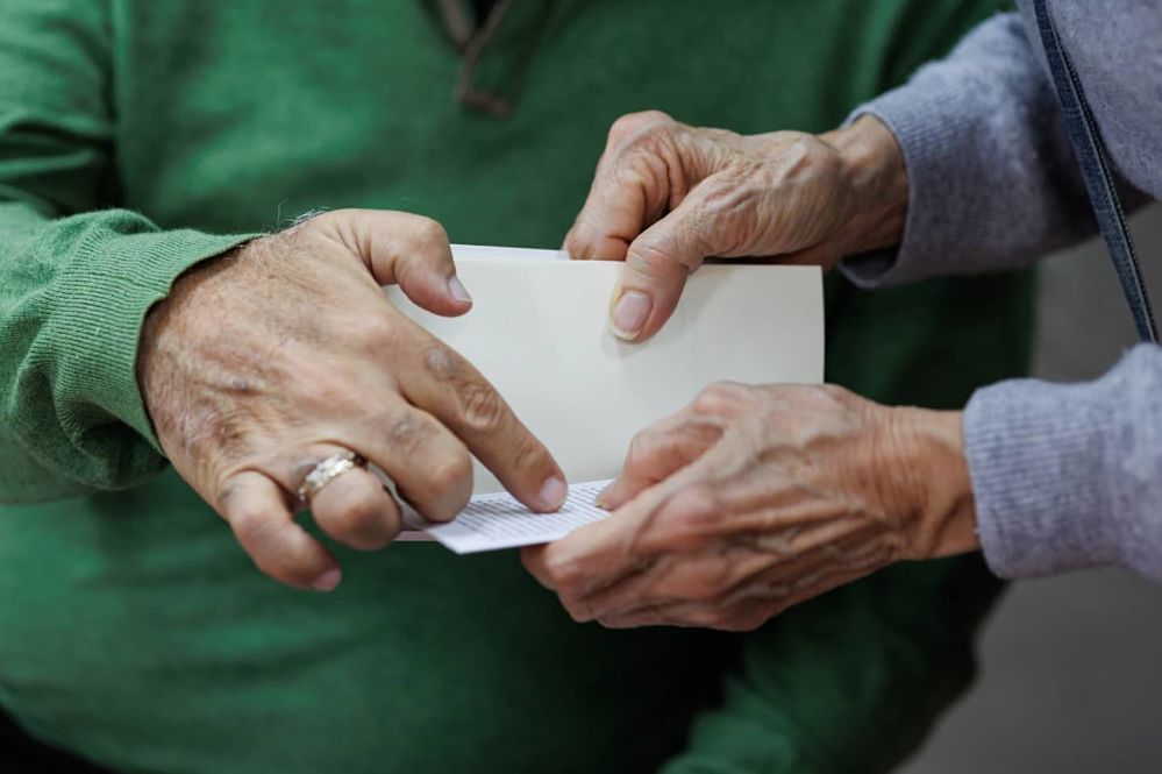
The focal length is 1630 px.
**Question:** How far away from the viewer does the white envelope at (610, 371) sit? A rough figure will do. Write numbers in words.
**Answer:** Sixty-four centimetres.

